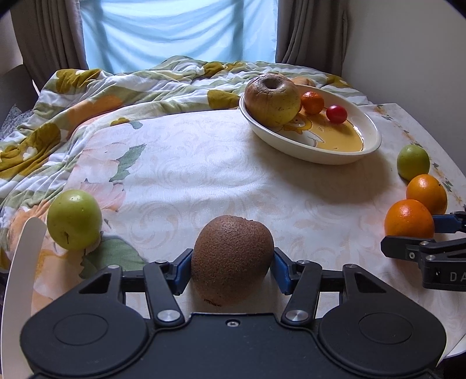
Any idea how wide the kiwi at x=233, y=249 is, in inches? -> Somewhere near 1.8 inches.
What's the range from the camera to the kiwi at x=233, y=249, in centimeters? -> It's about 11.8 centimeters away.
